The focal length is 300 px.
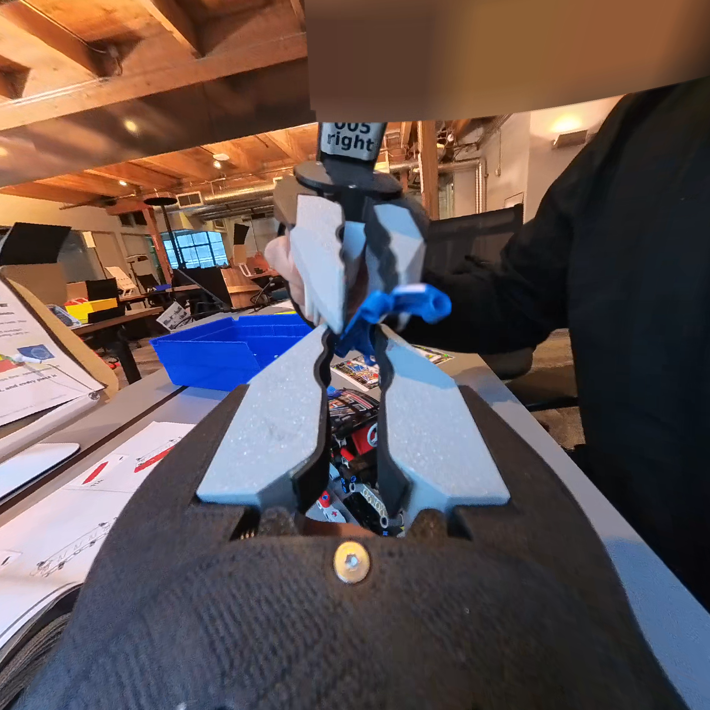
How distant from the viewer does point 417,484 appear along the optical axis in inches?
2.62

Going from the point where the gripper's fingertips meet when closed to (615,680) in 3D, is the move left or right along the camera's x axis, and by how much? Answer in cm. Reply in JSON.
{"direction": "right", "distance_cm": 3.4}

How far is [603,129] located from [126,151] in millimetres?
5406

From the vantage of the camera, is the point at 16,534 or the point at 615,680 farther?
the point at 16,534

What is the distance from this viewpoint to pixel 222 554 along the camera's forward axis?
0.167 ft

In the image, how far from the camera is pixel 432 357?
1.905ft

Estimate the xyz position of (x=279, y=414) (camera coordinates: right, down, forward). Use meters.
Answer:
(-0.021, 0.017, 0.083)

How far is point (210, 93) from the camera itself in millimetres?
3512

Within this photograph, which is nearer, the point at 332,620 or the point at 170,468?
the point at 332,620

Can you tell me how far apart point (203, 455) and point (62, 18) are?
5267 millimetres

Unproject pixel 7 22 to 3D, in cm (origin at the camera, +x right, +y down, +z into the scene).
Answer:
(-305.7, -292.7, 262.4)

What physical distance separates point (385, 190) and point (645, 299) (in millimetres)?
197

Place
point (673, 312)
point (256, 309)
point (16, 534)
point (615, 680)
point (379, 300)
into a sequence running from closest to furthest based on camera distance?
point (615, 680), point (379, 300), point (673, 312), point (16, 534), point (256, 309)

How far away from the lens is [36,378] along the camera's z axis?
1.225 feet

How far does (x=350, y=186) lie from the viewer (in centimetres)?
18.4

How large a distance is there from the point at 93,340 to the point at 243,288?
1.336 metres

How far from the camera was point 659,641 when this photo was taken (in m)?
0.151

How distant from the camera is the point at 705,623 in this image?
0.511 feet

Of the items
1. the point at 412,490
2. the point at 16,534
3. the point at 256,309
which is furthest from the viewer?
the point at 256,309

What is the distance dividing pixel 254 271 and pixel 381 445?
420.9 cm

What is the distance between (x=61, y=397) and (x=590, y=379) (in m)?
0.592

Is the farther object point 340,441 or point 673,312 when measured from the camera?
point 340,441

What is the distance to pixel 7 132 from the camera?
3.856 meters

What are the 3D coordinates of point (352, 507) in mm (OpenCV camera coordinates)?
(-2, 125, 244)

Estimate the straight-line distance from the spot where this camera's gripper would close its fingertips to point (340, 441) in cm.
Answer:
16.8

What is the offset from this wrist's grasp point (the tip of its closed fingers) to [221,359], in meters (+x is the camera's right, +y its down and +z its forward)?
(-0.231, 0.022, 0.365)

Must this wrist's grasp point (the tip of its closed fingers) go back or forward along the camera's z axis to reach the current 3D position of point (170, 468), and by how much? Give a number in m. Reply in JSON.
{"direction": "back", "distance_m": 0.083}
